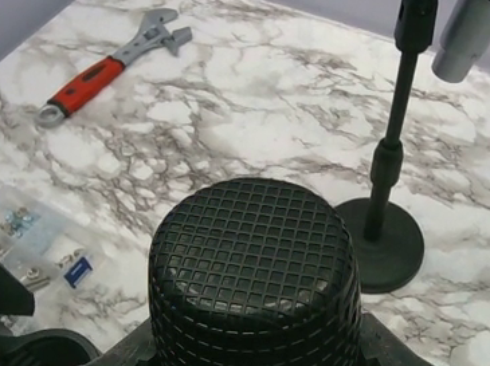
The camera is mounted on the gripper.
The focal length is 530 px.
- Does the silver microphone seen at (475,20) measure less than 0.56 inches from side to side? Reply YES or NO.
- NO
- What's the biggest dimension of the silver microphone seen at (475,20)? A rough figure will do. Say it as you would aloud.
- two inches
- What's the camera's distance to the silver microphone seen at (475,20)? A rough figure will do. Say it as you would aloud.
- thirteen inches
